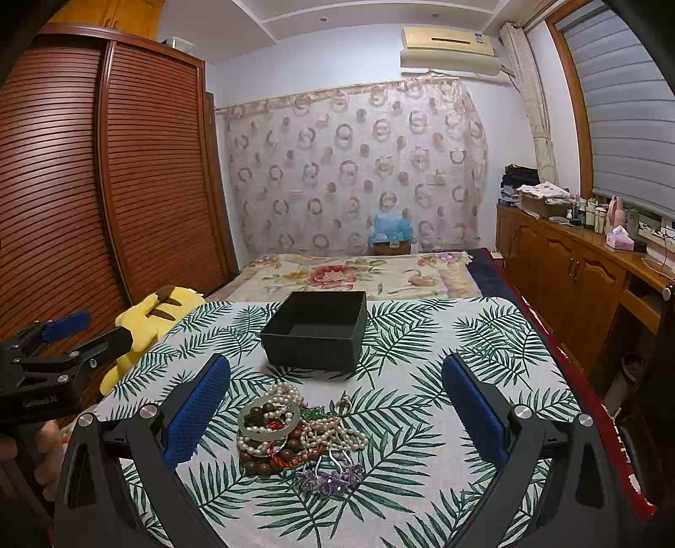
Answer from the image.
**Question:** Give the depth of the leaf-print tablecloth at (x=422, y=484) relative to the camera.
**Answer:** about 17.3 cm

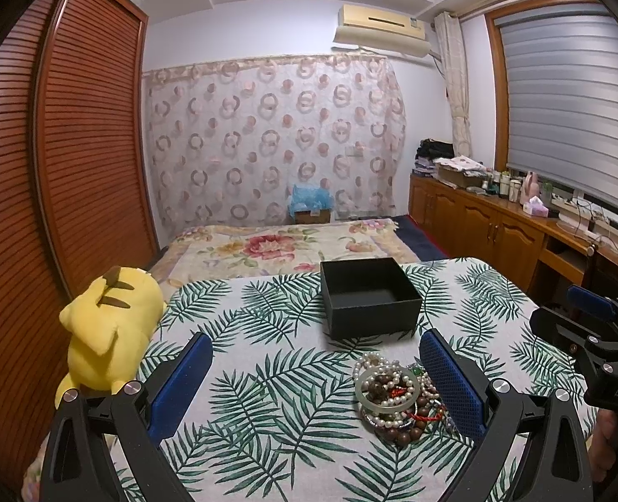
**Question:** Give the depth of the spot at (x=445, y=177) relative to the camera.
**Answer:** about 176.8 cm

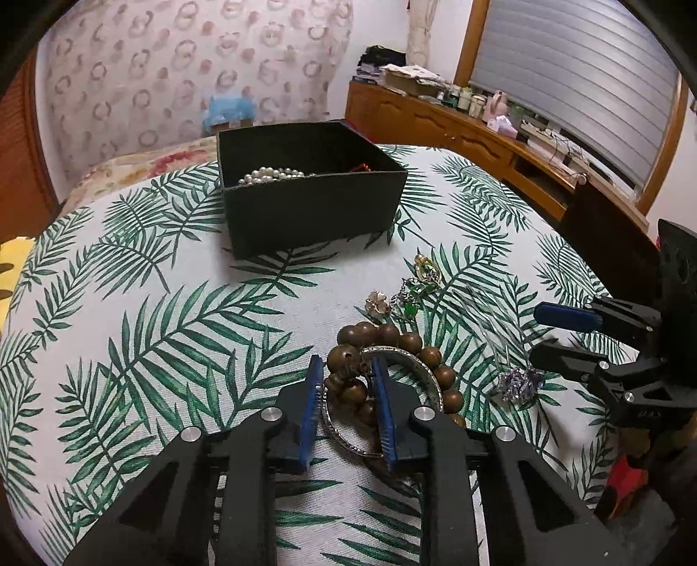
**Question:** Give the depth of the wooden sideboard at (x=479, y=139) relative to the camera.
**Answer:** about 107.8 cm

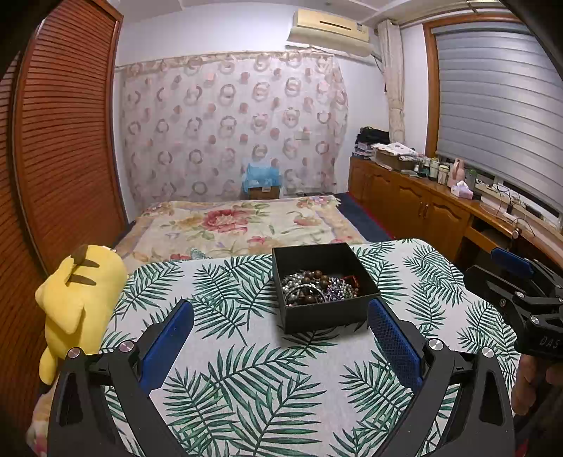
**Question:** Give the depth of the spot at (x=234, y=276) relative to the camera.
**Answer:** about 36.2 cm

